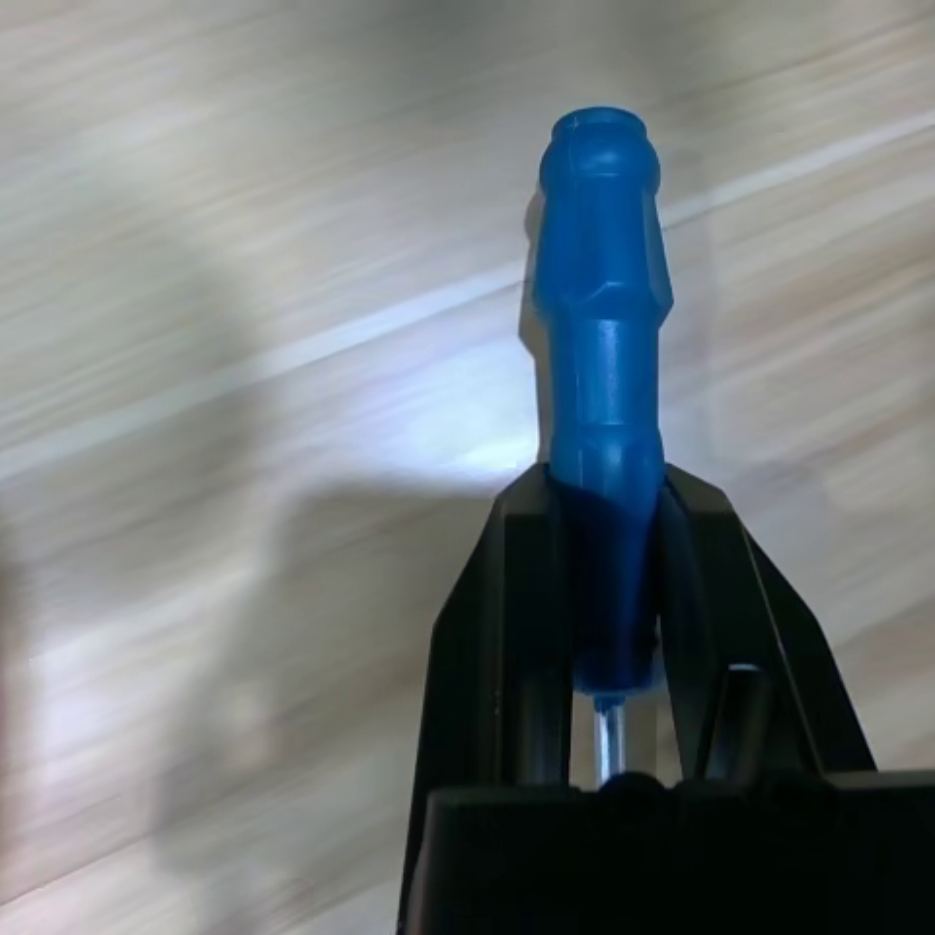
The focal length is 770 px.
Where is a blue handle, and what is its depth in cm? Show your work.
Location: (602, 277)
Edge pixels: (602, 108), (602, 692)
Apparent size = 692 - 108 = 584 px
Actual size ~ 9.7 cm
Depth = focal length * actual size / apparent size = 770 * 9.7 / 584 = 12.8 cm
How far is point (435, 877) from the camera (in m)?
0.060
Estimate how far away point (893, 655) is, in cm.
16.2
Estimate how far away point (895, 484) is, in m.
0.165
